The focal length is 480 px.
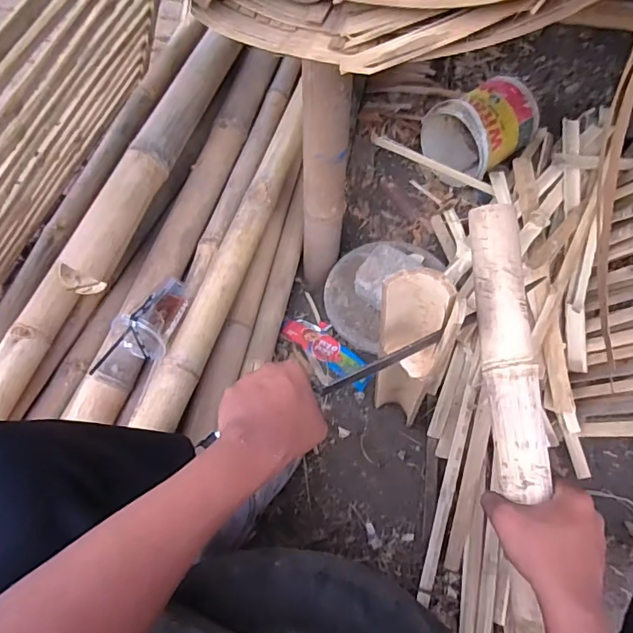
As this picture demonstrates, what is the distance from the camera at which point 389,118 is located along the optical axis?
3.975ft

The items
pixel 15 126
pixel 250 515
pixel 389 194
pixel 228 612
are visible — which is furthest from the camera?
pixel 389 194

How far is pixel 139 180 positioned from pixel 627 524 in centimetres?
98.8

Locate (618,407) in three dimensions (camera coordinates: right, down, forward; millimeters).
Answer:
(470, 142, 747)

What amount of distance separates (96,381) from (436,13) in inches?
26.31

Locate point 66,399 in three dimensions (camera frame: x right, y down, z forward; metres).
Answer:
(-0.425, 0.141, 0.815)

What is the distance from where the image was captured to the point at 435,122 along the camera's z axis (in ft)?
3.532

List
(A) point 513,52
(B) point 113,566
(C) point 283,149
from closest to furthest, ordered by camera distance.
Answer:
(B) point 113,566 < (C) point 283,149 < (A) point 513,52

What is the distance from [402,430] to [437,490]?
0.116 m

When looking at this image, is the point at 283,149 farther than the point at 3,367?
Yes

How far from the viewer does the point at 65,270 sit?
773 millimetres

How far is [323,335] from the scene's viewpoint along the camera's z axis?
0.964 m

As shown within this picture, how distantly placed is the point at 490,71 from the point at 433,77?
19.5 centimetres

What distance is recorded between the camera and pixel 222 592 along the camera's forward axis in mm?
581

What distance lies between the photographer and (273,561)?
23.39 inches

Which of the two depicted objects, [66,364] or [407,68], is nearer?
[66,364]

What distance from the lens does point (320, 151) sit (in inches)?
28.70

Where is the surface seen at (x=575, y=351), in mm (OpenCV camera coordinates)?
(441, 60, 817)

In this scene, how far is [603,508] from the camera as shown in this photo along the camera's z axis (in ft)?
2.600

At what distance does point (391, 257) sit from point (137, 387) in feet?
1.661

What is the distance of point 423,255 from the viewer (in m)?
0.966

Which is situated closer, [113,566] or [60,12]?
[113,566]

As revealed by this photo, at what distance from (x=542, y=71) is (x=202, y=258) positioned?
1053 millimetres
